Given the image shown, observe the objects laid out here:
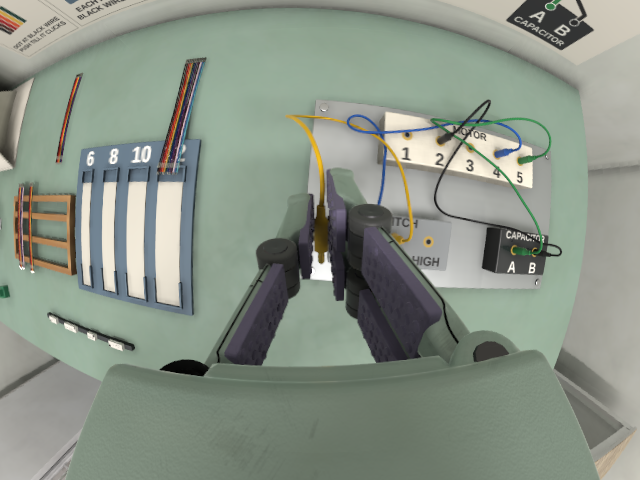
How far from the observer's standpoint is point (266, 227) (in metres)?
0.283

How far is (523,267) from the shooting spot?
25.3 cm

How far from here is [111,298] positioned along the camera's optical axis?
293 mm

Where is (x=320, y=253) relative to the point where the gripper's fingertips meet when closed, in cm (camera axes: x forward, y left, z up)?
(2.3, 0.0, -1.6)

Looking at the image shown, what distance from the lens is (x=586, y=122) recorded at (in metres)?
0.344

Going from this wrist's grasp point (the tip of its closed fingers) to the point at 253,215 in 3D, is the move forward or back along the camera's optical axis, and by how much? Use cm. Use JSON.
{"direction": "forward", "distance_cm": 15.2}

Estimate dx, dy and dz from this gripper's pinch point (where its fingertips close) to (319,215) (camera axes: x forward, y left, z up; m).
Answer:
(0.010, 0.001, 0.005)

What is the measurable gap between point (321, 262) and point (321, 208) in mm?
35

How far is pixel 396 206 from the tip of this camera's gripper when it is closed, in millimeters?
169

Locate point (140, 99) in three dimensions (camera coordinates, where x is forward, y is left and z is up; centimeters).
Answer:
(26.6, 23.5, 18.4)

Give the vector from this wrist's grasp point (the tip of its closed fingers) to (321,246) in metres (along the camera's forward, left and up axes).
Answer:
(0.018, 0.000, -0.012)

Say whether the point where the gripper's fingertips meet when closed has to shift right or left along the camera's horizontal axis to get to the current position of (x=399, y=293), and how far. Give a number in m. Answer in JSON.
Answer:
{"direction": "right", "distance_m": 0.019}

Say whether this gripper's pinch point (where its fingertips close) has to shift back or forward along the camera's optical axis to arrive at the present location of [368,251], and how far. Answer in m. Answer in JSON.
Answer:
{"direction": "back", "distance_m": 0.051}

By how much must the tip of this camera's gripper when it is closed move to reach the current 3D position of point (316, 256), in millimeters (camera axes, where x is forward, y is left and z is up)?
(152, 4, -25)

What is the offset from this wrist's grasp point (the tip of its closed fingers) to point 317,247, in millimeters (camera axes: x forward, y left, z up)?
(19, 2, -12)

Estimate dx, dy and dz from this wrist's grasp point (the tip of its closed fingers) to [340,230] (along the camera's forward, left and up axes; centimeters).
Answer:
(-3.4, -0.7, -0.5)

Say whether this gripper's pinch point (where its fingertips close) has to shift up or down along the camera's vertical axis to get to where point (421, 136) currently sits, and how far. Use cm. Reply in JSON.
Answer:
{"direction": "up", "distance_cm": 9.4}

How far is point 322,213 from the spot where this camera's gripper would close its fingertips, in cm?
1.1
